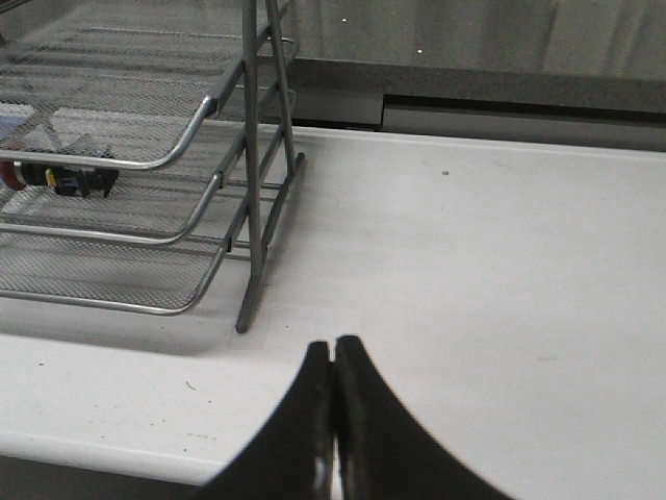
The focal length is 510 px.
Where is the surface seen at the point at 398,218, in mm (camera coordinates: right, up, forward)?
(72, 21, 543)

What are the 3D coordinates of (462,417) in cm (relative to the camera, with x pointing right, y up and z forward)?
(9.4, -12.6, 36.3)

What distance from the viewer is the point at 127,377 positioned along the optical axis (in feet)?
1.264

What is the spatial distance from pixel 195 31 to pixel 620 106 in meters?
0.494

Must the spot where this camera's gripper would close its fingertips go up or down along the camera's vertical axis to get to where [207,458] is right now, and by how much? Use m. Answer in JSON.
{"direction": "down", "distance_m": 0.113}

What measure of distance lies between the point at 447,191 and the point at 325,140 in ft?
0.594

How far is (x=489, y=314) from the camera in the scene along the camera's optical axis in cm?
43.9

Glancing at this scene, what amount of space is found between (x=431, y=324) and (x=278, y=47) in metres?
0.276

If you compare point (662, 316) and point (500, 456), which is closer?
point (500, 456)

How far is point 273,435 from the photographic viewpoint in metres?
0.076

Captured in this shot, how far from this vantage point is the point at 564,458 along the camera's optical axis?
34.0cm

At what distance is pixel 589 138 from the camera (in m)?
0.653

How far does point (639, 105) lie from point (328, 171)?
0.373 m

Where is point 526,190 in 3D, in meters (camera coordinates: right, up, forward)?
(0.223, 0.054, 0.586)

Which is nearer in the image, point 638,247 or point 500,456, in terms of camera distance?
point 500,456

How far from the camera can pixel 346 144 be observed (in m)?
0.661

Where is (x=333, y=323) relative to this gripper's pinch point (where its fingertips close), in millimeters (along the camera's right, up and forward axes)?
(0, -40, 313)

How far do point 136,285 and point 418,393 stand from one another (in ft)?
0.802

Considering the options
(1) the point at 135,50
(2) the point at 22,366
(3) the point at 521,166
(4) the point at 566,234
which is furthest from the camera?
(3) the point at 521,166

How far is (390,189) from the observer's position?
0.586 meters

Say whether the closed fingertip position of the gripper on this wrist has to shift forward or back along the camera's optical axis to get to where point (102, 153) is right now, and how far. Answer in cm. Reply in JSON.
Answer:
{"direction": "forward", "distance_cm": 20.7}

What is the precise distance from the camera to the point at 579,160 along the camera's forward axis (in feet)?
2.082

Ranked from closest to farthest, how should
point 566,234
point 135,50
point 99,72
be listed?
point 99,72, point 135,50, point 566,234

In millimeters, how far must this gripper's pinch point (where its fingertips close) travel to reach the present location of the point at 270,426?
40

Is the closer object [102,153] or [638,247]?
[102,153]

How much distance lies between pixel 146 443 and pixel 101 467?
0.031 m

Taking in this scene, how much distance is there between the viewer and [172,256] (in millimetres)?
475
